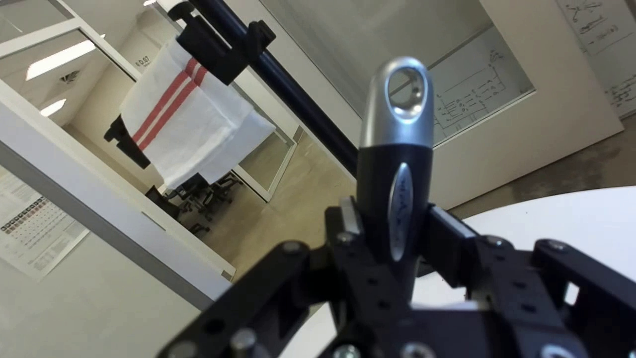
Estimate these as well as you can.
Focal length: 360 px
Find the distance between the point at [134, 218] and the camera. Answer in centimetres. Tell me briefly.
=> Measured from the camera, the point at [134, 218] is 78.6cm away.
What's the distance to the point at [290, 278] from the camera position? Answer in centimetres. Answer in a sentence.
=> Seen from the camera, the point at [290, 278] lies at a depth of 10.5cm.
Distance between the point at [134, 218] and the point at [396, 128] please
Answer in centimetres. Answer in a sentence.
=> The segment joining the point at [134, 218] and the point at [396, 128] has a length of 78.2cm.
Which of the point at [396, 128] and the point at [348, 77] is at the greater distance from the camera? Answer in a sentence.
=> Looking at the point at [396, 128] and the point at [348, 77], the one further back is the point at [348, 77].
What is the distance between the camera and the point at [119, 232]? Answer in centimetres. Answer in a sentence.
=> The camera sees the point at [119, 232] at a depth of 76.3cm.
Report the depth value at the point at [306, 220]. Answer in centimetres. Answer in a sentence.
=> By my estimate, the point at [306, 220] is 270.5cm from the camera.
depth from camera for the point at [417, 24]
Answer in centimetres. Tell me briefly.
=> The depth of the point at [417, 24] is 146.2cm.
